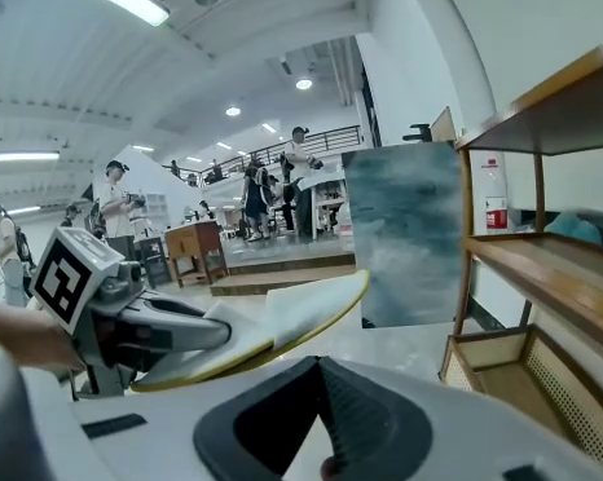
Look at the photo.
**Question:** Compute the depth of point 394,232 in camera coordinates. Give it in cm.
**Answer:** 77cm.

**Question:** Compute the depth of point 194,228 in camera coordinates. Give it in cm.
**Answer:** 214cm.

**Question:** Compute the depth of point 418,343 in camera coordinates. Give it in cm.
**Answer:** 66cm.

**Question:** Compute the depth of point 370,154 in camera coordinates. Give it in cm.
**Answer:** 75cm.

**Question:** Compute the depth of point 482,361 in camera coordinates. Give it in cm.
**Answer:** 36cm.

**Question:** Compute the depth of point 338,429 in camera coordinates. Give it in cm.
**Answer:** 7cm.

